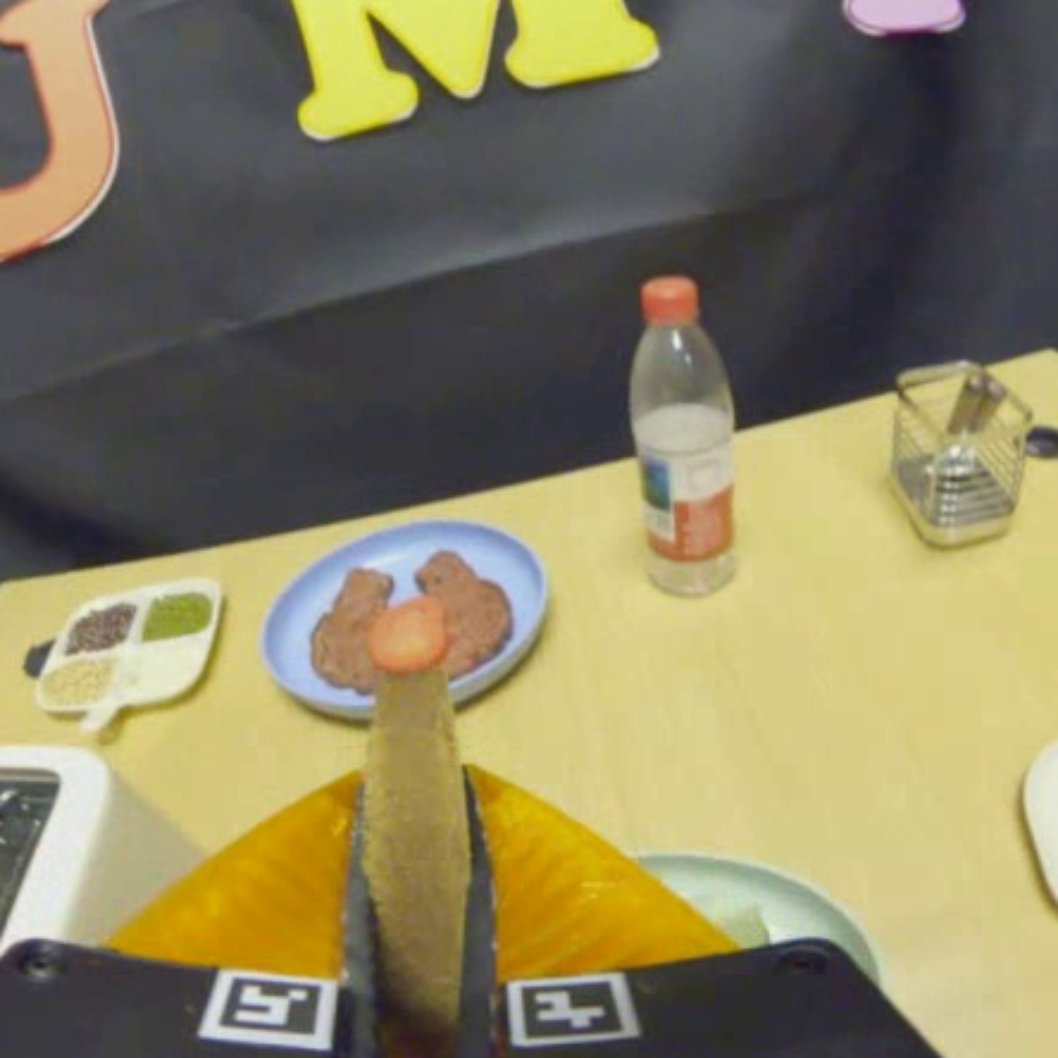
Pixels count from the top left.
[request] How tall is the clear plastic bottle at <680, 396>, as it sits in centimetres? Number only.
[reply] 23.7
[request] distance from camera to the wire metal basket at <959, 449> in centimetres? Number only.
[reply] 42.6
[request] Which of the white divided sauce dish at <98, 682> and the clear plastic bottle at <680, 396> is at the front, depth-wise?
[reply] clear plastic bottle
